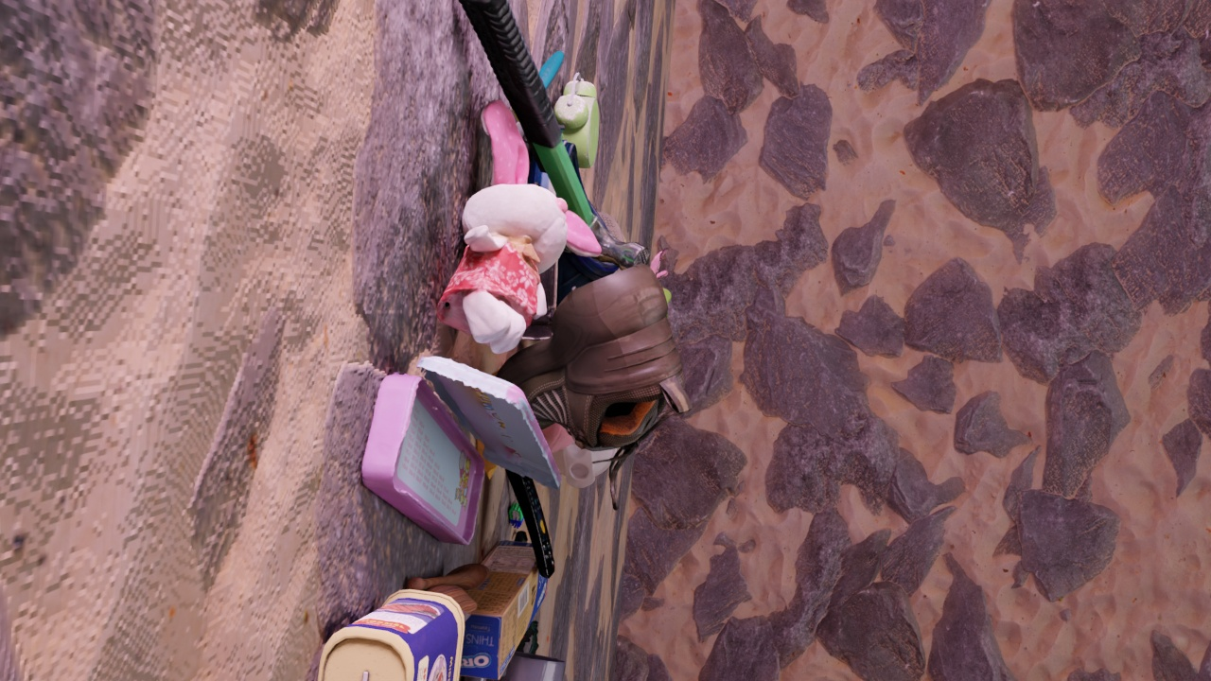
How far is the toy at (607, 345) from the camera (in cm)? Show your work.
Opposite edges: (622, 267), (622, 447)
Actual size across the line of sight ≈ 17.8 cm
Size in the image = 447 - 267 = 180 px
Focal length ≈ 870 px
Distance = focal length · actual size / size in the image = 870 · 17.8 / 180 = 86.0 cm
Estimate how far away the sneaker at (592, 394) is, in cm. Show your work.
Opposite edges: (668, 292), (541, 426)
Actual size across the line of sight ≈ 14.2 cm
Size in the image = √((668 - 541)² + (426 - 292)²) = 185 px
Distance = focal length · actual size / size in the image = 870 · 14.2 / 185 = 66.8 cm
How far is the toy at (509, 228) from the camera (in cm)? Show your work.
Opposite edges: (509, 108), (458, 330)
Actual size across the line of sight ≈ 17.0 cm
Size in the image = √((509 - 458)² + (330 - 108)²) = 228 px
Distance = focal length · actual size / size in the image = 870 · 17.0 / 228 = 64.9 cm
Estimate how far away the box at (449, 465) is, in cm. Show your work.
Opposite edges: (361, 473), (558, 473)
Actual size across the line of sight ≈ 13.7 cm
Size in the image = 558 - 361 = 197 px
Distance = focal length · actual size / size in the image = 870 · 13.7 / 197 = 60.5 cm
